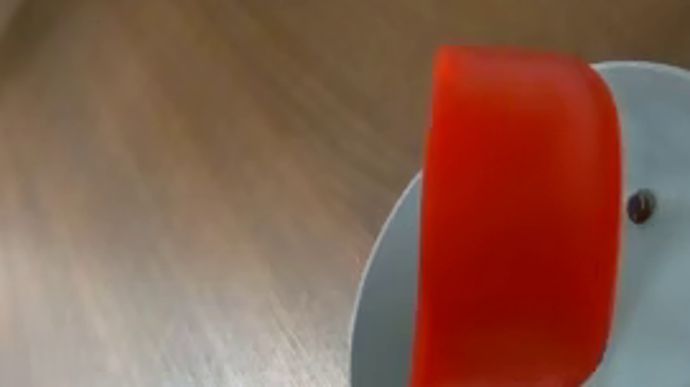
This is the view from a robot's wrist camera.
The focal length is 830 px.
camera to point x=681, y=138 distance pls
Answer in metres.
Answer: 0.196 metres
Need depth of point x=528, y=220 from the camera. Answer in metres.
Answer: 0.104 metres
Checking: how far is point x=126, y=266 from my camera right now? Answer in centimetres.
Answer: 51.9 centimetres
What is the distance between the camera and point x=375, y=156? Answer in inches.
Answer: 15.2 inches
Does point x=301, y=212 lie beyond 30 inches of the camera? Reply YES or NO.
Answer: NO
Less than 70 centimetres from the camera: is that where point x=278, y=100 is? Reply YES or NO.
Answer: YES
